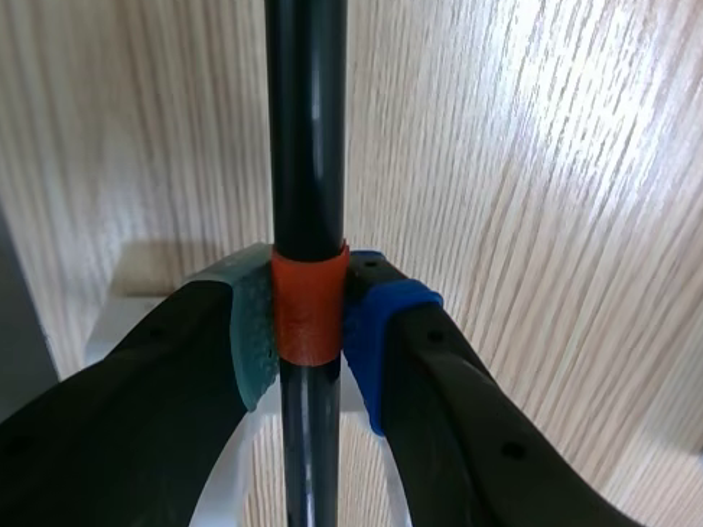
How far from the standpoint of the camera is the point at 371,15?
117mm

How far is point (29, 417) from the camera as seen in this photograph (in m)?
0.07

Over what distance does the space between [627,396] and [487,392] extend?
15.5 centimetres

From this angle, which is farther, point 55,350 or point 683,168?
point 55,350

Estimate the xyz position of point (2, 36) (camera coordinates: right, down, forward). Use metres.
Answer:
(-0.070, -0.046, 0.113)

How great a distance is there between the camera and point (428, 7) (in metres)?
0.12

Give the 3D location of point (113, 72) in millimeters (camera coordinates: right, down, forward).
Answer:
(-51, -40, 120)

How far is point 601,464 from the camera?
22.7 cm

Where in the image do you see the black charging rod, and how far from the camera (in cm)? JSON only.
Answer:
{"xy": [303, 84], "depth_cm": 8.2}

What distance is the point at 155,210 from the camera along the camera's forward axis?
14.0 cm

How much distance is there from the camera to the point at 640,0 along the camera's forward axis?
11.9cm

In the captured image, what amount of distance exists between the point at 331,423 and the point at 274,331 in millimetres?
22

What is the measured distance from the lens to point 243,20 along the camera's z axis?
115 mm

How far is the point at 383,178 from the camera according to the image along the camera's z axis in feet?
0.46

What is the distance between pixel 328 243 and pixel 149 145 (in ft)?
0.19

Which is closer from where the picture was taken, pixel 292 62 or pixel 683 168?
pixel 292 62

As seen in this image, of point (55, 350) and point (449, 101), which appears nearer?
point (449, 101)

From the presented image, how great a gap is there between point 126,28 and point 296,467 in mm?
96
